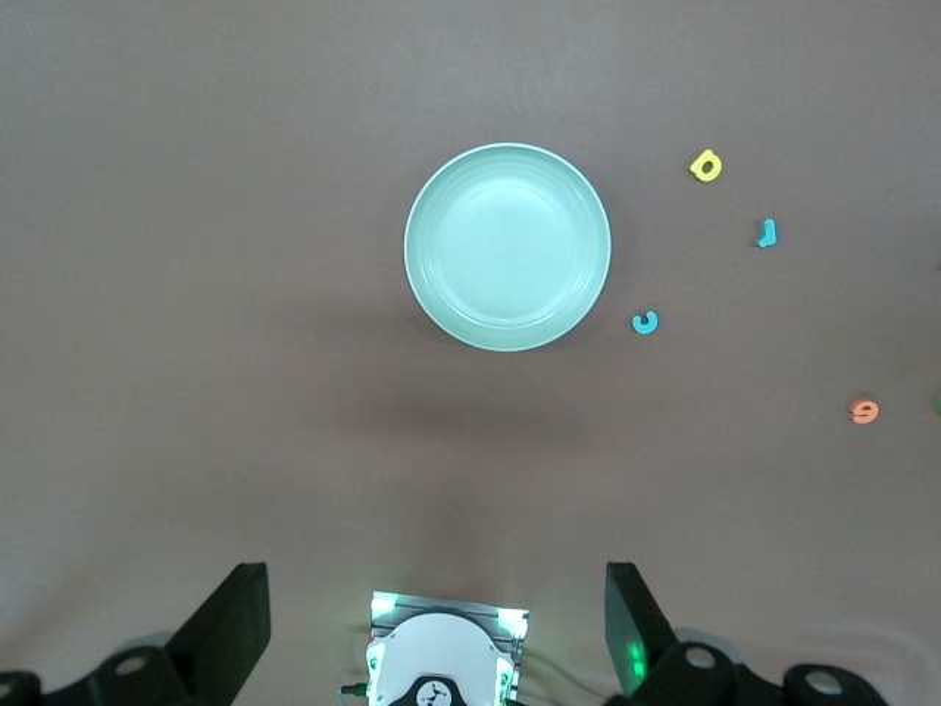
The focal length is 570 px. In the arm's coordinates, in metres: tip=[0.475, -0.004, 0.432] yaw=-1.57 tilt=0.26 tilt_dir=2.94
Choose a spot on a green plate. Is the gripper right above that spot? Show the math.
Green plate: at (507, 234)
Spot straight below the gripper: (487, 277)
Offset right in the image: about 0.021 m
Offset up in the image: about 0.041 m
Image right, in the arm's axes = (cos(yaw), sin(yaw)) = (cos(-1.57), sin(-1.57)) = (0.001, -1.000)
Image up, in the arm's axes = (-sin(yaw), cos(yaw)) = (1.000, 0.001)
Move = offset right * image right + offset up * image up = 0.021 * (0.001, -1.000) + 0.041 * (1.000, 0.001) = (0.041, -0.021) m
New position = tip + move = (0.475, -0.004) + (0.041, -0.021) = (0.516, -0.025) m
Length of the move = sqrt(0.041^2 + (-0.021)^2) = 0.046 m
Lined up (within 0.02 m)? 0.046 >= 0.02, so no
